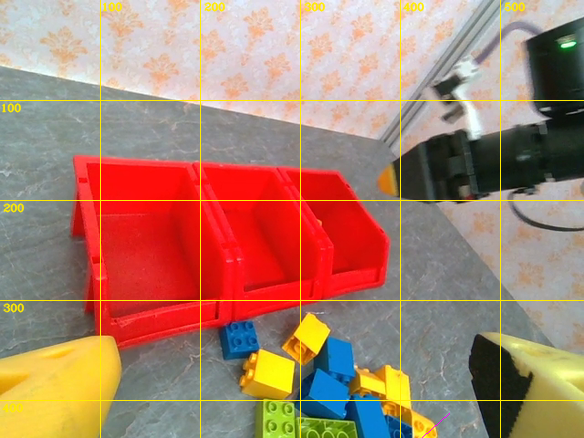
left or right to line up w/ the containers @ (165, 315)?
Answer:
left
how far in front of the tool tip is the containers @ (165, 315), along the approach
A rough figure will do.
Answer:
About 17 cm.
